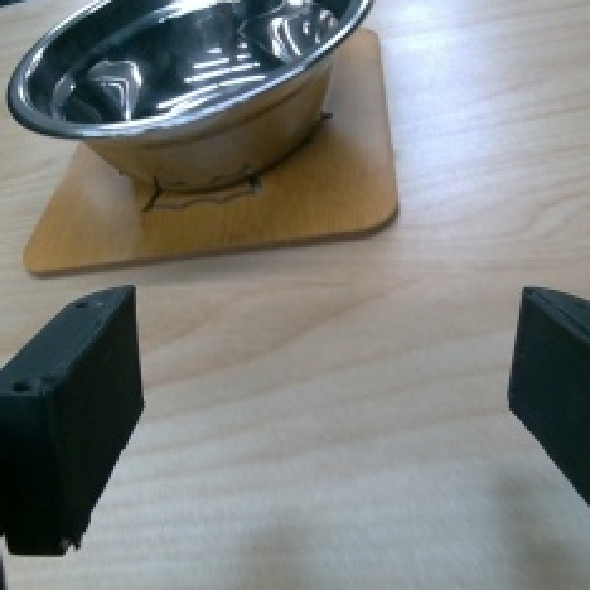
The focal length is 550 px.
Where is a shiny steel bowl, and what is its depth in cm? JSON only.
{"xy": [177, 76], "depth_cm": 24.3}
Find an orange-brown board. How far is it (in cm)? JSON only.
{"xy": [114, 223], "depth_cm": 20.6}
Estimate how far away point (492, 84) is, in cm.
21.2
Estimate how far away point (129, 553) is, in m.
0.13
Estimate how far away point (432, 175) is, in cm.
18.6
